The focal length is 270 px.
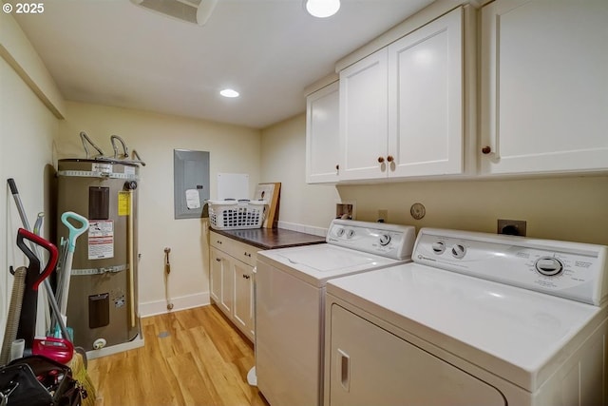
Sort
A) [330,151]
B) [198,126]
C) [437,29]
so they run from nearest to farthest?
1. [437,29]
2. [330,151]
3. [198,126]

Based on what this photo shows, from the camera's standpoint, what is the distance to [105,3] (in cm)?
123

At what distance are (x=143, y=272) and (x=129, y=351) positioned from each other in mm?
807

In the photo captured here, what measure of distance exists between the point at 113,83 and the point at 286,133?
5.25 ft

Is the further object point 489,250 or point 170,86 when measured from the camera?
point 170,86

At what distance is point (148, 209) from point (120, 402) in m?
1.71

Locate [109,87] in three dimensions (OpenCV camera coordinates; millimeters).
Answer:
(-1572, -930, 2156)

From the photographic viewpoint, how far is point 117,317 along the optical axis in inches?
86.7

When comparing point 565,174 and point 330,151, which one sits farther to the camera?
point 330,151

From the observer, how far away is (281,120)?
305cm

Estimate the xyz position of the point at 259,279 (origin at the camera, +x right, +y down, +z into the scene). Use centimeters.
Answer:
(-27, 47, 164)

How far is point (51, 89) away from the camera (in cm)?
195

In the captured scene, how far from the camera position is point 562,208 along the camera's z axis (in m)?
1.11

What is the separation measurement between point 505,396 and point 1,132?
2176 mm

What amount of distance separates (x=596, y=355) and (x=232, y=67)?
7.27 feet

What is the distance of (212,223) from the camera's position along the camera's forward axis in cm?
297

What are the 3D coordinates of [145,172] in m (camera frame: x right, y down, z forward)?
(-1.65, -0.32, 2.77)

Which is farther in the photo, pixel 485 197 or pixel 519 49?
pixel 485 197

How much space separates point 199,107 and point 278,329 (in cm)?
221

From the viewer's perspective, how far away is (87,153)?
7.83 feet

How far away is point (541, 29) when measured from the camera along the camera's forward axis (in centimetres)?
97

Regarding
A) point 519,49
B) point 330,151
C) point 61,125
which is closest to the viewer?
point 519,49

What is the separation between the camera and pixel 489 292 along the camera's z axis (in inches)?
39.5
